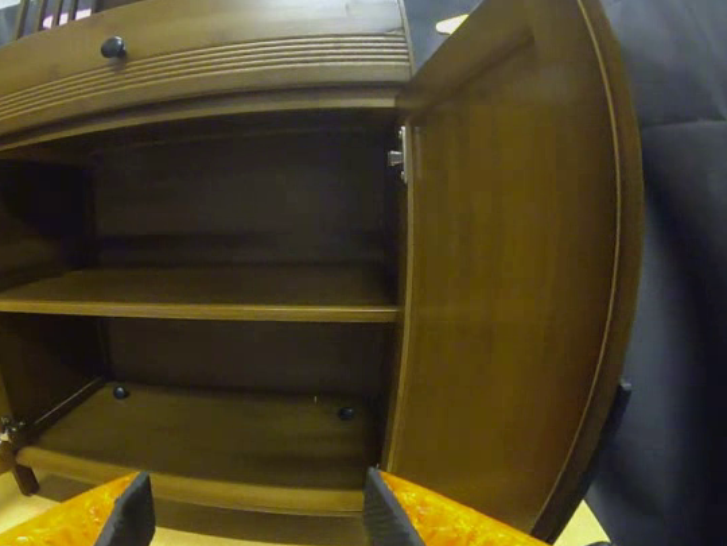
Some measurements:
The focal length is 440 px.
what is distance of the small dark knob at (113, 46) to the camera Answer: 29.0 centimetres
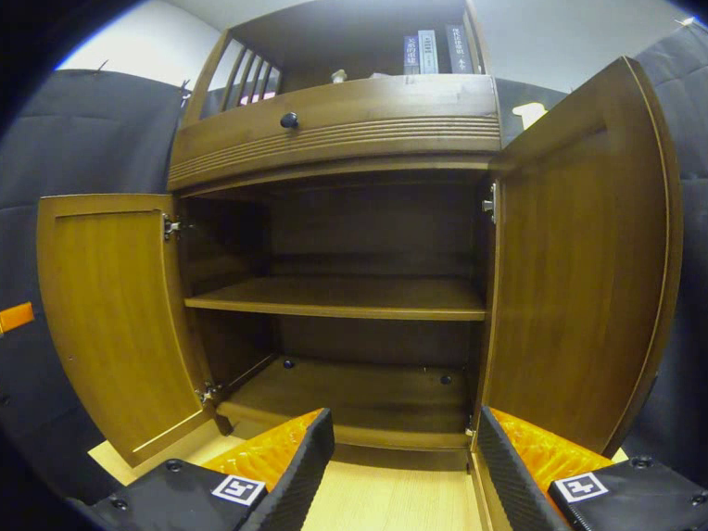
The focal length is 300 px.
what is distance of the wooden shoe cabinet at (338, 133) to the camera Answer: 32.6 centimetres
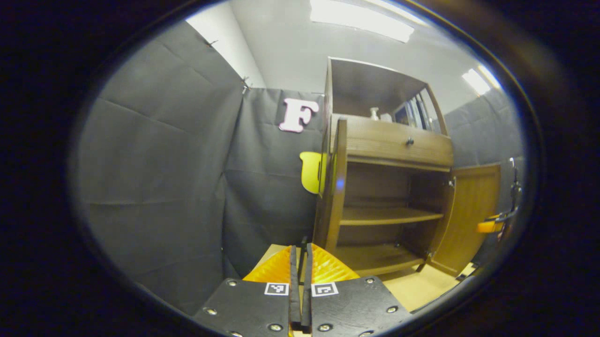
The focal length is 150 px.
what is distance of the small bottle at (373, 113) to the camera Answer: 71.0 centimetres
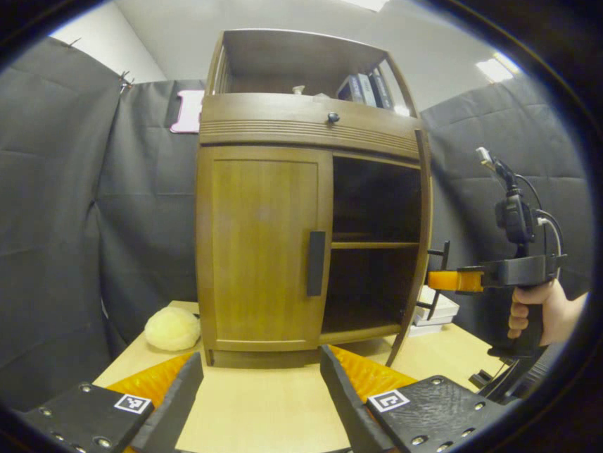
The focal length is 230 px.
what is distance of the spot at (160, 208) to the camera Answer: 73.6 centimetres
